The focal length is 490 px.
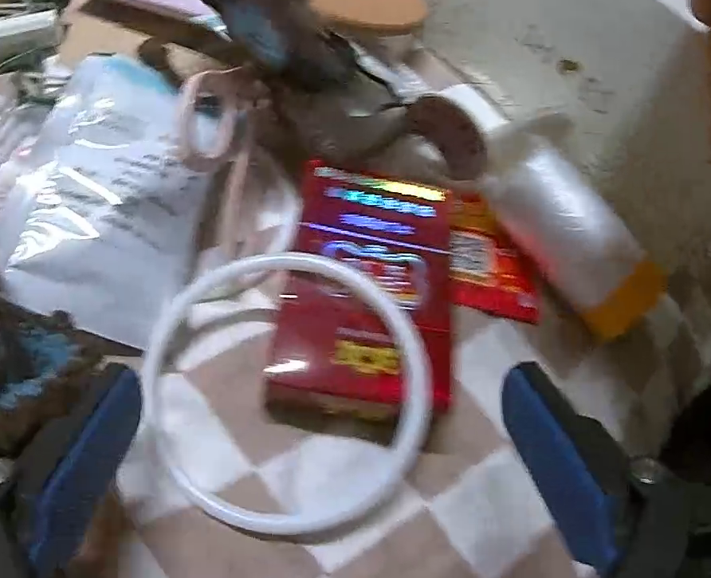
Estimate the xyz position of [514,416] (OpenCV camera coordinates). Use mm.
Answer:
(37, 30, 107)

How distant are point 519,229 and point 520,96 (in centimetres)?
10.5

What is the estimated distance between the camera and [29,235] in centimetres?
12.2

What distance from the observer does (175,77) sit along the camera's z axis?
16.1 centimetres

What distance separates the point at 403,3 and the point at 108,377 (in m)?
0.250

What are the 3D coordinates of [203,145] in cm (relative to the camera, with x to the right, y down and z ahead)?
(-5.0, -4.7, 15.2)

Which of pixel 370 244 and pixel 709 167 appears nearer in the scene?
pixel 370 244

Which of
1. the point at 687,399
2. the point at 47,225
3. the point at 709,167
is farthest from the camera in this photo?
the point at 687,399

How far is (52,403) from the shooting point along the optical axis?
0.354ft

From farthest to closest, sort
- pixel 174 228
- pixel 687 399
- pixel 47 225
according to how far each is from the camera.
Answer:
pixel 687 399, pixel 174 228, pixel 47 225

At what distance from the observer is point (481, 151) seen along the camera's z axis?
0.655 ft

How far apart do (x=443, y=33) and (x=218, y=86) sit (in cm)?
17.6

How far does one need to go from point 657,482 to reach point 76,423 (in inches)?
4.27

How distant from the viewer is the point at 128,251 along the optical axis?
0.142 meters

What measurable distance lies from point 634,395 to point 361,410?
136 mm

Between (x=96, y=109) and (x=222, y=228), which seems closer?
(x=96, y=109)

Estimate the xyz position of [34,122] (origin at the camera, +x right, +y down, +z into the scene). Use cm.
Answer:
(-12.0, -6.0, 14.8)

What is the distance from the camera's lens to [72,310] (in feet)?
0.418

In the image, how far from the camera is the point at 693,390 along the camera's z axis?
8.25 inches

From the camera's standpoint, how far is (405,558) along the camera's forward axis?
13.3cm

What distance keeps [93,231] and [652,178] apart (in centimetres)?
24.5

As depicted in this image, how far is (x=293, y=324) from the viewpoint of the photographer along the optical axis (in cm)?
13.8
